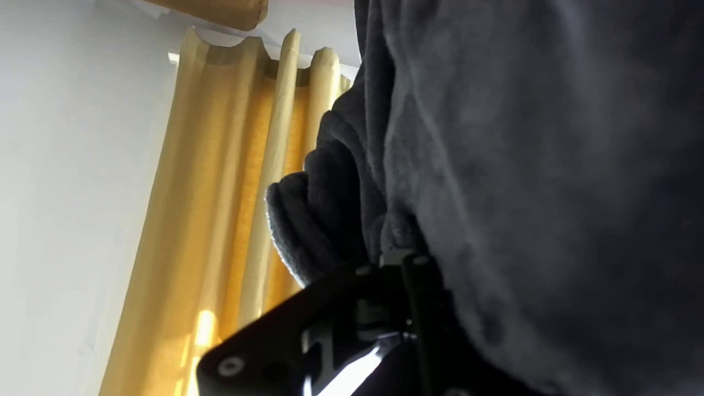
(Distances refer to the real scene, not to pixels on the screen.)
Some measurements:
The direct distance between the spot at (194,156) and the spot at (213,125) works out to 11 cm.
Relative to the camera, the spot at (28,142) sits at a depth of 124 cm.
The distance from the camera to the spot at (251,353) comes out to 9 cm.
